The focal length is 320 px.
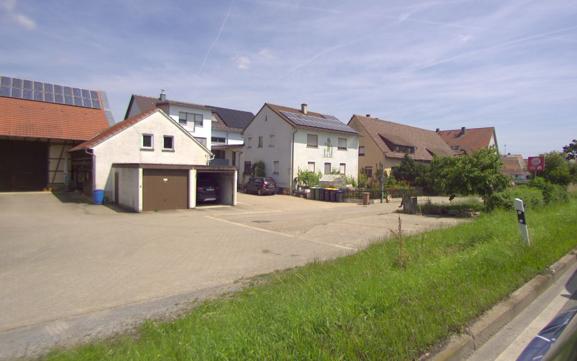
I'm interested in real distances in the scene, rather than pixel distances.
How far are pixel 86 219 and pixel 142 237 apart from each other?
5.98 m

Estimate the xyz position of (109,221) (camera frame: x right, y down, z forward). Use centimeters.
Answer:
(-767, 169, 1375)

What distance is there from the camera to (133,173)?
1750 centimetres

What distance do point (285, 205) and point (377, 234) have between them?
11.8 meters

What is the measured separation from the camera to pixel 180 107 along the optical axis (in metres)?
36.0

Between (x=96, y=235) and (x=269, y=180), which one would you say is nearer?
(x=96, y=235)

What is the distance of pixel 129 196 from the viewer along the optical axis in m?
18.0

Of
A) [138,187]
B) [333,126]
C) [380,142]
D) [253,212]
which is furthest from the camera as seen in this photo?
[380,142]

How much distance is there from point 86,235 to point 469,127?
75.5 meters

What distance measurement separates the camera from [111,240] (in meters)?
9.57

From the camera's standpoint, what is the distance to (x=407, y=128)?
175 ft

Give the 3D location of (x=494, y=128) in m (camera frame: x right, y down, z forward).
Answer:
(41.98, -10.25, 65.37)

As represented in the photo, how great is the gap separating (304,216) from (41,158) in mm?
25809

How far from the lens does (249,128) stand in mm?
37112

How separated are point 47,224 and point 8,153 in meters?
20.5

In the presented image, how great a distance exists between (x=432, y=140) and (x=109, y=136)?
50806 millimetres

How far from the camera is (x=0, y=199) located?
2167cm

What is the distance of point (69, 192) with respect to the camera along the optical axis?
91.3 feet

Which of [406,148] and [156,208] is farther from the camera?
[406,148]

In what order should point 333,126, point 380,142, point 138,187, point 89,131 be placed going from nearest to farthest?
point 138,187 → point 89,131 → point 333,126 → point 380,142

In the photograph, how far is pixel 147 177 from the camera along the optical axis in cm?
1718

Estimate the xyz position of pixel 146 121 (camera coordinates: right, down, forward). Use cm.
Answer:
(-999, -403, 2259)

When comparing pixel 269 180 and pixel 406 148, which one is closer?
pixel 269 180
